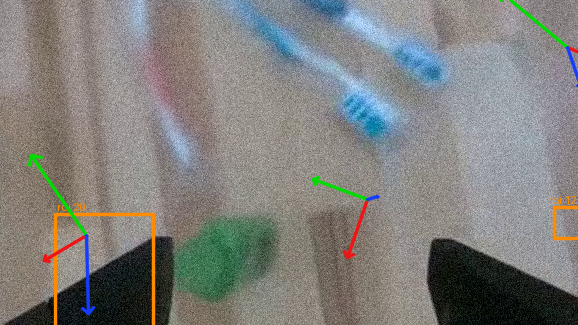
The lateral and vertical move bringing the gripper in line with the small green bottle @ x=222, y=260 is 0.9 inches to the left and 2.5 inches down.
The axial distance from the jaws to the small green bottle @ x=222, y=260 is 4.2 inches.
